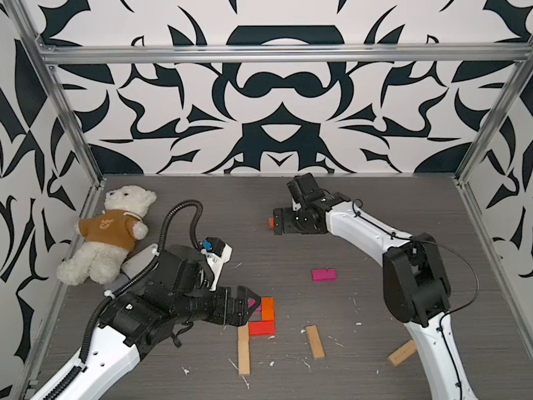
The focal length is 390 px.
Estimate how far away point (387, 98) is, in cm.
107.4
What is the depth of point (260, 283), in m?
1.01
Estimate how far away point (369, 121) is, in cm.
113.3
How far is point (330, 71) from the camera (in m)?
1.01
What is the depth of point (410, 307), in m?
0.62
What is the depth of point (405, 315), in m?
0.62
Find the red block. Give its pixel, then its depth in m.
(265, 328), 0.913 m
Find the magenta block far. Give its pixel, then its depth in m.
(318, 274), 1.000 m
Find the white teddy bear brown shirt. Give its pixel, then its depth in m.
(109, 235), 0.996 m
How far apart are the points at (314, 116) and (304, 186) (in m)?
0.35
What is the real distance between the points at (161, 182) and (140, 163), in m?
0.09
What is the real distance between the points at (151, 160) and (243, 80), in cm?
40.6
